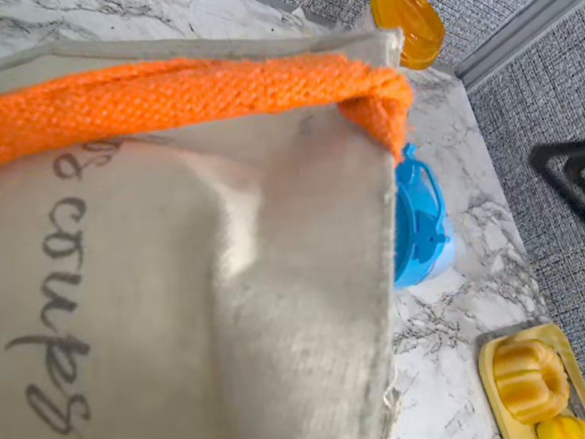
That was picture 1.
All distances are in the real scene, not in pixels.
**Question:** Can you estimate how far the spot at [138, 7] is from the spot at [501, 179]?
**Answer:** About 620 millimeters, straight-line.

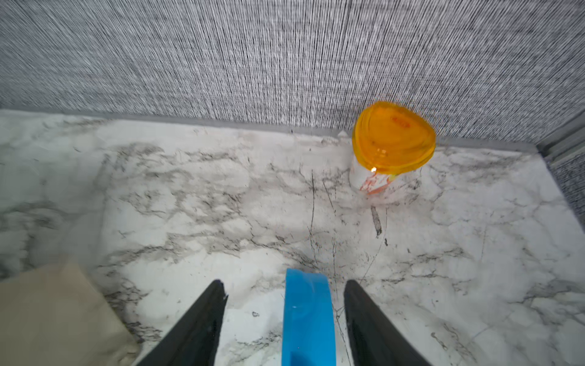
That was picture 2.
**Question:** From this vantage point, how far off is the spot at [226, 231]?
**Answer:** 308 millimeters, roughly.

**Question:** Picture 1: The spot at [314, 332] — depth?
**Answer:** It's roughly 94 millimeters from the lens.

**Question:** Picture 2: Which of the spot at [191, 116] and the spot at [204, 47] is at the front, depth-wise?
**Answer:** The spot at [204, 47], I think.

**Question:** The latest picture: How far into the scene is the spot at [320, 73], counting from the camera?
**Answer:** Depth: 297 millimeters.

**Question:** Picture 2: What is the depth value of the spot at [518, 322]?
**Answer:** 245 millimeters.

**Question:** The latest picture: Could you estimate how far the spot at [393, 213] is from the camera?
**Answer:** Roughly 312 millimeters.

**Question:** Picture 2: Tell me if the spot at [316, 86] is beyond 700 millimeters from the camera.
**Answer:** no

